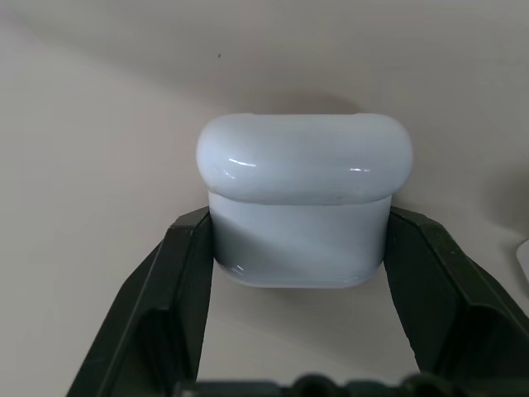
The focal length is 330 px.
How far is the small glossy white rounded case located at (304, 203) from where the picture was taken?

approx. 0.079 metres

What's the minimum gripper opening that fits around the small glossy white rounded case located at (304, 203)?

approx. 0.047 metres

